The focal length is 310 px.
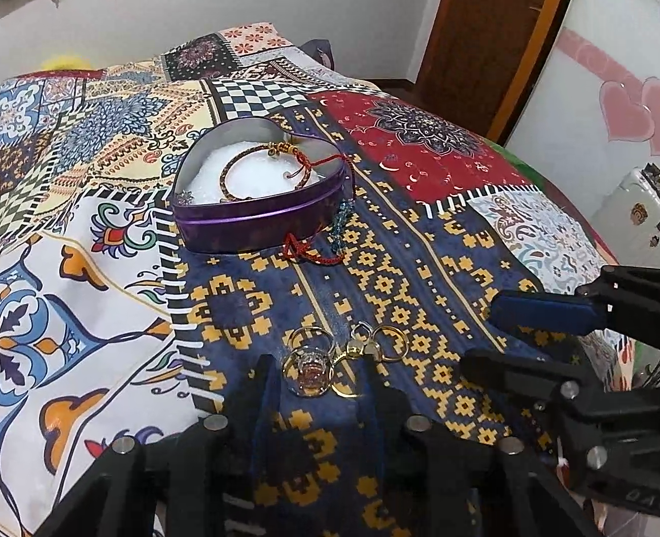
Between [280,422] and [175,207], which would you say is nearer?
[280,422]

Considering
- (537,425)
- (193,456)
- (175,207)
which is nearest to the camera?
(193,456)

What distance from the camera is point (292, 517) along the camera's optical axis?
77 millimetres

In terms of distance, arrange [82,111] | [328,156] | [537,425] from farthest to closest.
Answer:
[82,111], [328,156], [537,425]

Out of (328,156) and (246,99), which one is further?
(246,99)

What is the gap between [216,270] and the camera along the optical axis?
0.154m

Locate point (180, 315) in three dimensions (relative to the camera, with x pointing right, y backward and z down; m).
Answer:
(-0.069, -0.131, 0.021)

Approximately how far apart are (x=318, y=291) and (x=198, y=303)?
2.29 inches

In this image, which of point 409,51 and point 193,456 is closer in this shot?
point 193,456

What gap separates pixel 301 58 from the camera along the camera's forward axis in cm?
51.7

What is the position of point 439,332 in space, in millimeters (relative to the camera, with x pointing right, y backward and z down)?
(52, -141, 30)

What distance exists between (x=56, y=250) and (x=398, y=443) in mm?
188

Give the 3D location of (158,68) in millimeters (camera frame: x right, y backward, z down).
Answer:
(-364, -498, -440)

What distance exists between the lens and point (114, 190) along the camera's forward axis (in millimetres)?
165

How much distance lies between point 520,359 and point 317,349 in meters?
0.085

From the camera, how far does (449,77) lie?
1.550 meters

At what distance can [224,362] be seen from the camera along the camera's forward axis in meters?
0.116

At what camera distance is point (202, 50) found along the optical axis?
1.650 ft

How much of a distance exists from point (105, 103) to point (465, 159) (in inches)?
14.36

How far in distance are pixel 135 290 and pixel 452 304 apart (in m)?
0.162

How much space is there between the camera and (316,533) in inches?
2.89

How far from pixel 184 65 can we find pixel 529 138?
1.102 metres

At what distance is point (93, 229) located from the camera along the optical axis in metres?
0.138
